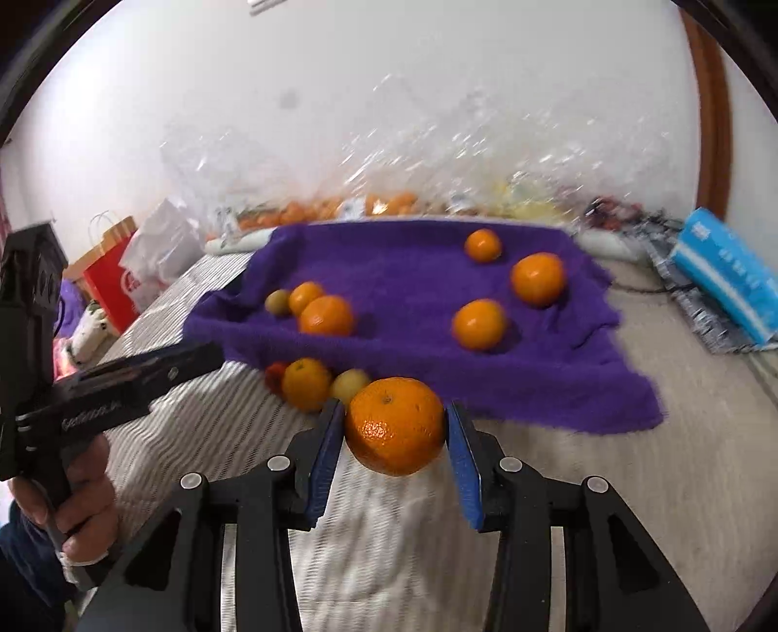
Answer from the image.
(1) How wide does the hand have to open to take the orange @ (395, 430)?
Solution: 3.5 cm
